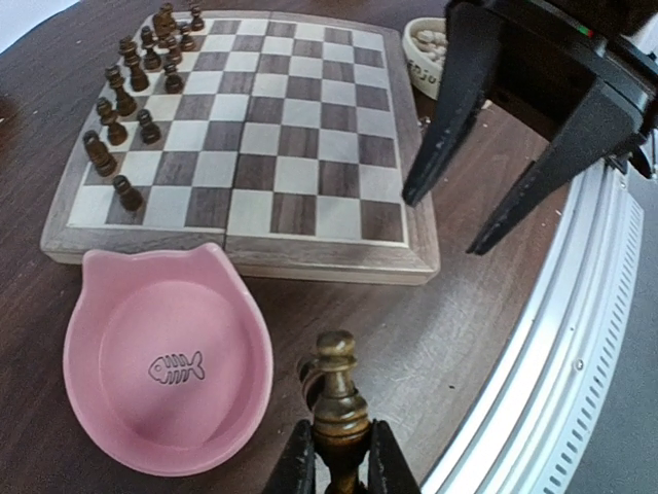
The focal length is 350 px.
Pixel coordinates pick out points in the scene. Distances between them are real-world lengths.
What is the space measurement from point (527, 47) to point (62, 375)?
1.040 feet

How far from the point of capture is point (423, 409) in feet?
0.710

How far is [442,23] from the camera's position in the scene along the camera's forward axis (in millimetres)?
337

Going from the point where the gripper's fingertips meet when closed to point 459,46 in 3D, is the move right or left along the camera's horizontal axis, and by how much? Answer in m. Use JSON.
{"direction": "right", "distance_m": 0.042}

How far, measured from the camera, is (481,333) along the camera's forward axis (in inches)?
9.59

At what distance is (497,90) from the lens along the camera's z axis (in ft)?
0.459

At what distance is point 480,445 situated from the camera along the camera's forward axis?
8.32 inches

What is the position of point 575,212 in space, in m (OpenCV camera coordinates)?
(0.254, -0.048, 0.311)

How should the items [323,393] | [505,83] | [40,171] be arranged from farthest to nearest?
[40,171] → [505,83] → [323,393]

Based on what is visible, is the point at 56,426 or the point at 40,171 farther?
the point at 40,171

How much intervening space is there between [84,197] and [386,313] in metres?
0.234

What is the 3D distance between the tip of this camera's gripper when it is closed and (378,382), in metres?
0.131

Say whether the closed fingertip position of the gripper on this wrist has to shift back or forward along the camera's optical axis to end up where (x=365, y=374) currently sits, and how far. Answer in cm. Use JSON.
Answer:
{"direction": "forward", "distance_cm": 12.6}

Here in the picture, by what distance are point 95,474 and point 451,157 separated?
277 millimetres

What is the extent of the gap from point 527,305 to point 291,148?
228 millimetres

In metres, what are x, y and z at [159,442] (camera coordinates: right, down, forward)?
(-0.108, 0.111, 0.170)

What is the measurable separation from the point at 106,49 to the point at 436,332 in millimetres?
450

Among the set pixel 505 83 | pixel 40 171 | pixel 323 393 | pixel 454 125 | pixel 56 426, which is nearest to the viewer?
pixel 323 393

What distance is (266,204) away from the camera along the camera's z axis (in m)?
0.223

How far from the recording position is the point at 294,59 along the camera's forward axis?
282 millimetres

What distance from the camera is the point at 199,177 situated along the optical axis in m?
0.222

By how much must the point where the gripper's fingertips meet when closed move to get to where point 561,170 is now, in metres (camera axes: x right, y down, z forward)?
(0.074, -0.082, 0.005)

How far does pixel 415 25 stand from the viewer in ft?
1.070

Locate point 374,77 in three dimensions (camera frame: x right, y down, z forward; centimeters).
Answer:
(3.3, -16.6, 29.1)

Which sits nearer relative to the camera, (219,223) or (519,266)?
(219,223)

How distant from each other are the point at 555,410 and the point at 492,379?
72mm

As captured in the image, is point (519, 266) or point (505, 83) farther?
point (519, 266)
